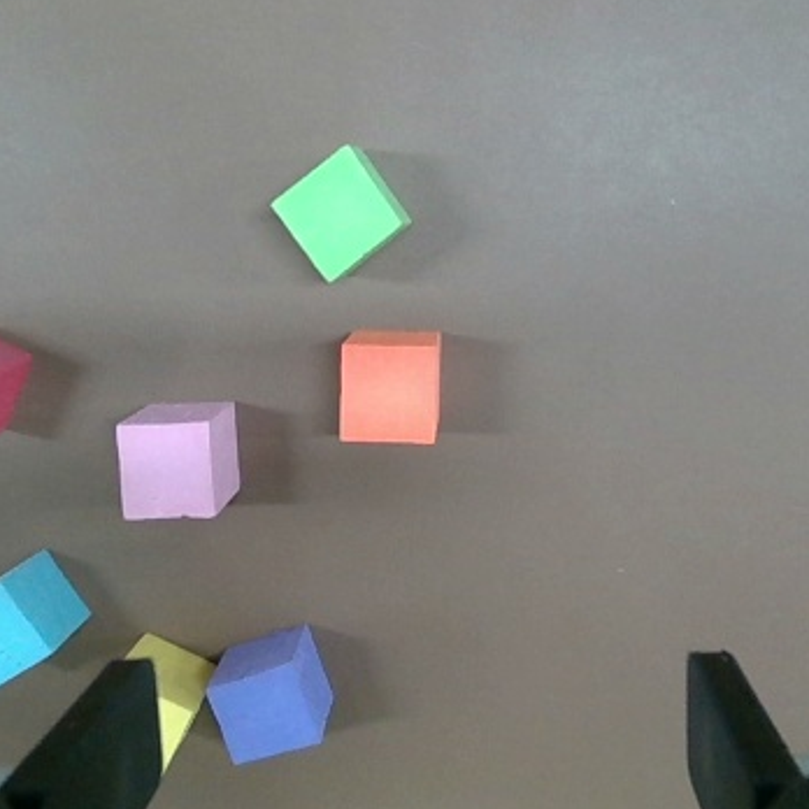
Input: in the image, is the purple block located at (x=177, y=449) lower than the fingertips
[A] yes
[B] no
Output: B
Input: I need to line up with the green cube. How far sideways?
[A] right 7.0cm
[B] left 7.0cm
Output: B
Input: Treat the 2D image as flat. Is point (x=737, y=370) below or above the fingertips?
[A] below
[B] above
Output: B
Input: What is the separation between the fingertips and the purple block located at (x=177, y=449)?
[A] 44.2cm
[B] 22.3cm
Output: A
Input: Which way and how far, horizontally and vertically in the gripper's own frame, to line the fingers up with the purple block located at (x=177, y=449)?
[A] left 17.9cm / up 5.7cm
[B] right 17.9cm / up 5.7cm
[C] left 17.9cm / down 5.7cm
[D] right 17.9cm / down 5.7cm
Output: C
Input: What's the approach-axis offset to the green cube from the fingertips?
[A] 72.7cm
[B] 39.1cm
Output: B
